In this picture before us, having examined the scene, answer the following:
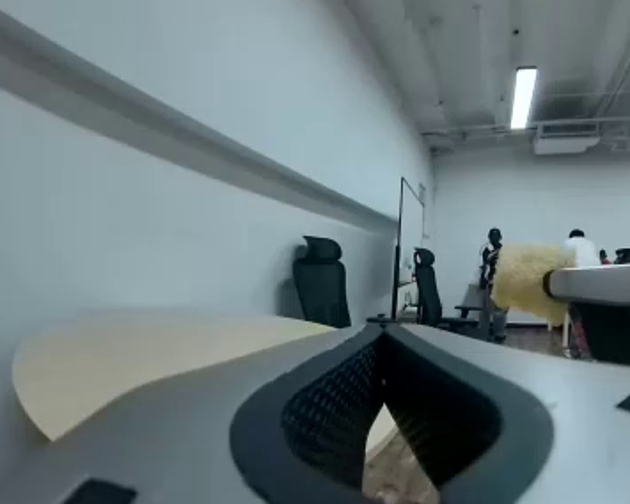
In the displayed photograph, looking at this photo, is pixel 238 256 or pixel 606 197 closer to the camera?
pixel 238 256

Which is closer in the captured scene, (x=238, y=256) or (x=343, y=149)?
(x=238, y=256)

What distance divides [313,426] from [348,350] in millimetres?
30

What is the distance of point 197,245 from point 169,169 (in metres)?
0.336

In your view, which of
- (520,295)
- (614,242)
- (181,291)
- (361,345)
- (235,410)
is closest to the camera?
(235,410)

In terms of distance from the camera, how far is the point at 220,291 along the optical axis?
1298 millimetres

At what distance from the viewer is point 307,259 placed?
160.4 centimetres

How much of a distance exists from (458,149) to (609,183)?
2628 mm

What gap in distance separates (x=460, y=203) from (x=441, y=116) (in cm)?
152.7

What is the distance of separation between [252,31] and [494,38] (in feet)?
7.992

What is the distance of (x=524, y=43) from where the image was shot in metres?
1.637

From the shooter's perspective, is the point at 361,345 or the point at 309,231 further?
the point at 309,231

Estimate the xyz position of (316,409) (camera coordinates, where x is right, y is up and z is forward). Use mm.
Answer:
(-1, -51, 85)

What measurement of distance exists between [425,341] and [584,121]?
14.664 ft

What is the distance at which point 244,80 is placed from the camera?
3.518 feet

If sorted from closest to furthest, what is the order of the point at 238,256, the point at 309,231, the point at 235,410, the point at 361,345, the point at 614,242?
1. the point at 235,410
2. the point at 361,345
3. the point at 238,256
4. the point at 309,231
5. the point at 614,242

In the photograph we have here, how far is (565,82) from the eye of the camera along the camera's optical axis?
1896 millimetres

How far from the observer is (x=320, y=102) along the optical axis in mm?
1538

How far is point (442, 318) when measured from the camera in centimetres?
206.9

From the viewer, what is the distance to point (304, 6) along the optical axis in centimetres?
125.8

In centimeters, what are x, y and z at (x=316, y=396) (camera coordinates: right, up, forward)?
(-0.1, -4.6, 8.5)

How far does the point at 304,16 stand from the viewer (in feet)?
4.196

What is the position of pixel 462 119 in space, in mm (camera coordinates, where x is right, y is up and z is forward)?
(2059, 1861, 3095)
